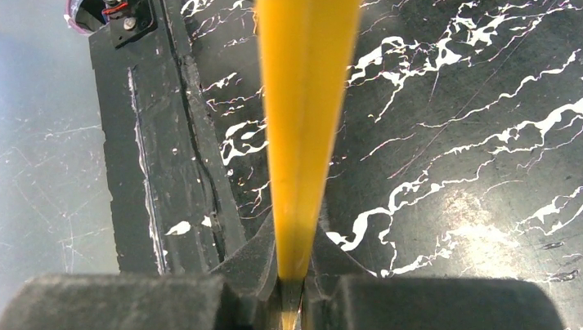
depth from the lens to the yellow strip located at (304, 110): 49 mm.
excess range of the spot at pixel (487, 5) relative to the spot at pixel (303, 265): 237 mm.
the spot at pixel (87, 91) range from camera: 485 mm.
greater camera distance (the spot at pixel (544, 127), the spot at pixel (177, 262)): The spot at pixel (177, 262).
